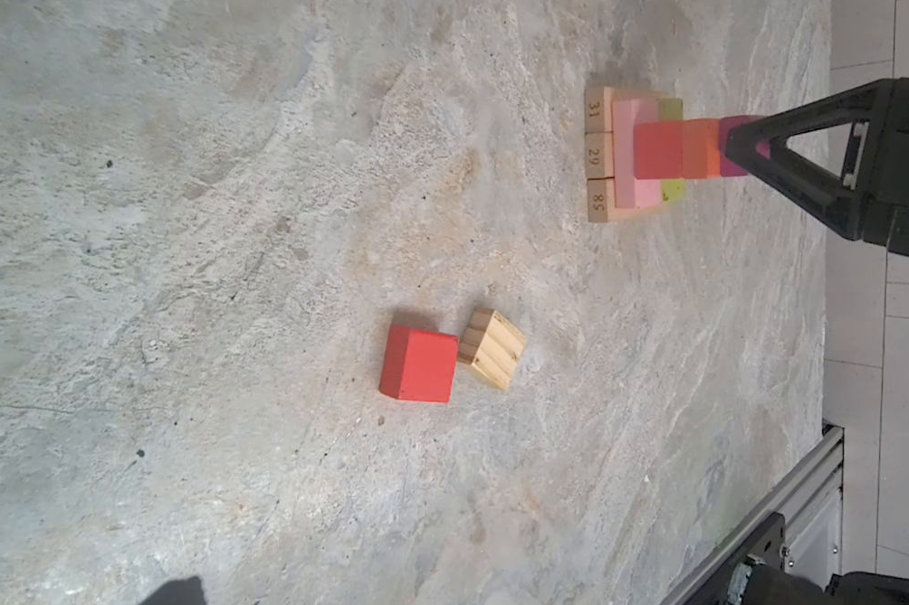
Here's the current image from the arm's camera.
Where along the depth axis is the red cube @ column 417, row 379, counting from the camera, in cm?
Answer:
Depth: 27.3 centimeters.
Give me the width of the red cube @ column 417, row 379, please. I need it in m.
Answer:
Around 0.033 meters across.
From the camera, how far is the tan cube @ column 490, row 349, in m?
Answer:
Somewhere near 0.305 meters.
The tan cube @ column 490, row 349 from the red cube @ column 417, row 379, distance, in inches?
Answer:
It comes to 1.8 inches.
